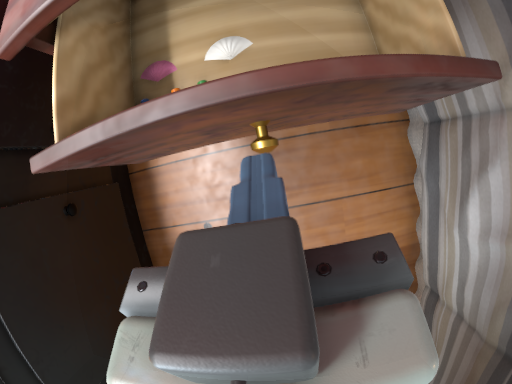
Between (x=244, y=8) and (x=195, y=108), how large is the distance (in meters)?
0.271

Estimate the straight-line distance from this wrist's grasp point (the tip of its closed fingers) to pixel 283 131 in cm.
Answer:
50.0

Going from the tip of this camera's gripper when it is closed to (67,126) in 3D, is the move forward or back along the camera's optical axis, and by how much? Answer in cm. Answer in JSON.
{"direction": "forward", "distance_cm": 2.7}

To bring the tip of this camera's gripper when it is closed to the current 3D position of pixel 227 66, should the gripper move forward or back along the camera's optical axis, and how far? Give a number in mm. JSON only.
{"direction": "forward", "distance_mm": 143}

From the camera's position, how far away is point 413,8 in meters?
0.158

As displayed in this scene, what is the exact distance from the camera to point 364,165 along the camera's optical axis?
619 millimetres

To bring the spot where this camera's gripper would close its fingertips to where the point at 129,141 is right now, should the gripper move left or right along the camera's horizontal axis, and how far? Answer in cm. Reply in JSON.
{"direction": "left", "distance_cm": 10.1}

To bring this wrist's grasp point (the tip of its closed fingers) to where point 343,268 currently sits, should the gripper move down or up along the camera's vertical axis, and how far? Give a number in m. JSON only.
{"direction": "down", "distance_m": 0.035}

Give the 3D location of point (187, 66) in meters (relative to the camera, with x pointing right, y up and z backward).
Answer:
(-0.099, 0.181, -0.305)

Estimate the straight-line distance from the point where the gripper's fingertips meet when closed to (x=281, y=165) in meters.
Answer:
0.494

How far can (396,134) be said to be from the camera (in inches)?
23.44

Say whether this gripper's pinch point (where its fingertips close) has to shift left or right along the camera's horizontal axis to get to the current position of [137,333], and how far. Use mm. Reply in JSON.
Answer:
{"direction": "left", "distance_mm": 39}

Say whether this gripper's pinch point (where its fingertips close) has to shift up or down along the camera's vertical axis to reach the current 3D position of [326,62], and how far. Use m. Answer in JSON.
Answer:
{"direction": "up", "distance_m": 0.060}

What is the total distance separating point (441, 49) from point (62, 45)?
38.3 cm

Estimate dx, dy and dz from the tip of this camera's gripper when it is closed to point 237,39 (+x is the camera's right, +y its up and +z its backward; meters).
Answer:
(-0.029, 0.199, -0.129)

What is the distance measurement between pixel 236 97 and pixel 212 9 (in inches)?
11.09

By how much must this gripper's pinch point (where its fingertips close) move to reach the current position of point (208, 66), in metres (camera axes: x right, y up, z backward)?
(-0.070, 0.164, -0.145)

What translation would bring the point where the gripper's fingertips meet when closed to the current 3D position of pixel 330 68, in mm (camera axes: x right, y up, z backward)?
(39, 56, 39)

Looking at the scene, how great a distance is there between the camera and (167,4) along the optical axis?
11.47 inches

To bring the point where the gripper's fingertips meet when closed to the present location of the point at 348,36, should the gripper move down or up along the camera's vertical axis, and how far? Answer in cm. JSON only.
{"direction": "up", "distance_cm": 20.9}
